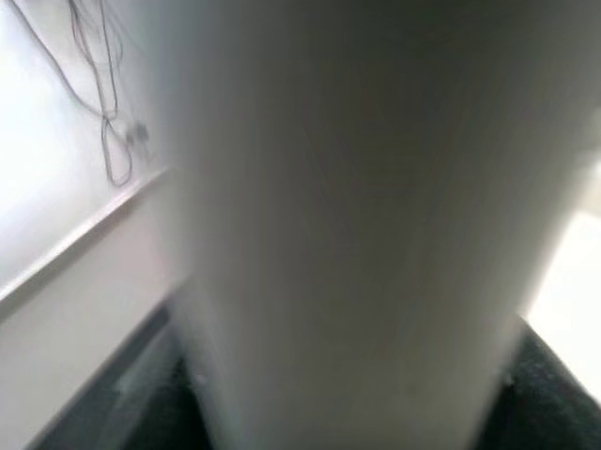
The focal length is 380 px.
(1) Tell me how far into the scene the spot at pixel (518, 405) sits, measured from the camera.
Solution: 64mm
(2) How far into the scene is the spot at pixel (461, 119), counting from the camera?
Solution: 39mm
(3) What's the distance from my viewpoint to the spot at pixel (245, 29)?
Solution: 36mm
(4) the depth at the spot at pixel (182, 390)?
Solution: 61mm
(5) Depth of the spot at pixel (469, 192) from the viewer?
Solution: 44mm
